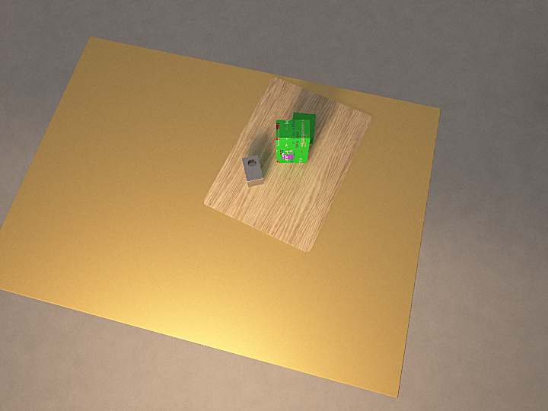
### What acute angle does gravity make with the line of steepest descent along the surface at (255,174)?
90 deg.

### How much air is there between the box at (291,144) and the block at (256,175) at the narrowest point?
4.2cm.

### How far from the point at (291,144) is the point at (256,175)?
11.7cm.

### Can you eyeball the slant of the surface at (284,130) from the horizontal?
0 deg.

